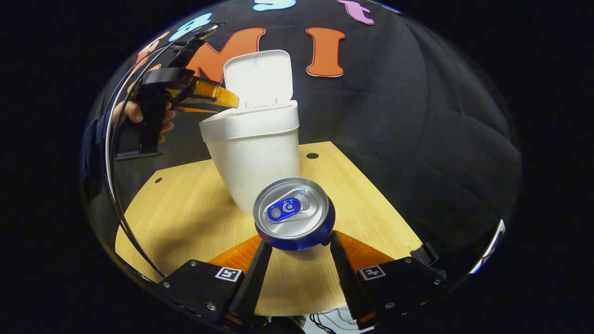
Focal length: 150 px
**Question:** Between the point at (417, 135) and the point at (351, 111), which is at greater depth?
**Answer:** the point at (351, 111)

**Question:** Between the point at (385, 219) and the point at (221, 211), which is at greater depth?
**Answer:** the point at (221, 211)

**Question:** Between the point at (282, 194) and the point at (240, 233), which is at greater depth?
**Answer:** the point at (240, 233)

